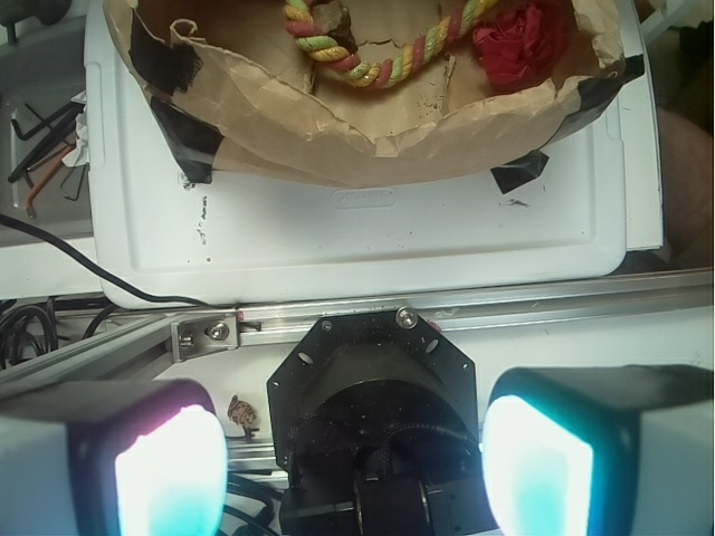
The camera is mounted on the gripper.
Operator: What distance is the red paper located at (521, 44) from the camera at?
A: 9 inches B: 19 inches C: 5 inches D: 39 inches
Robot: A
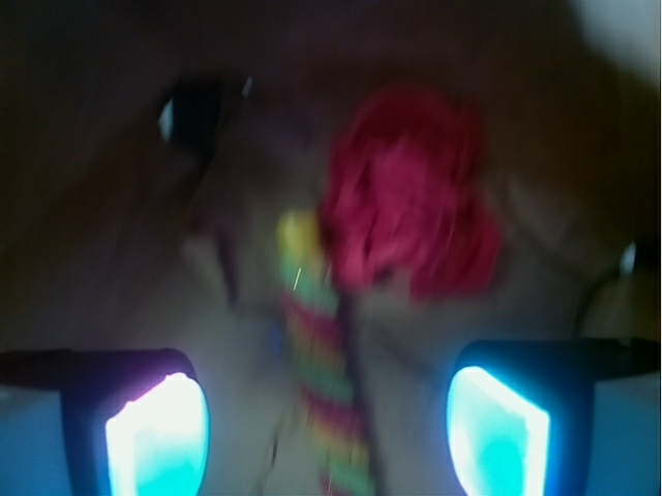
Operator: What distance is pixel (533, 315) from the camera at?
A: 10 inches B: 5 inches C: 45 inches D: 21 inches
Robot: B
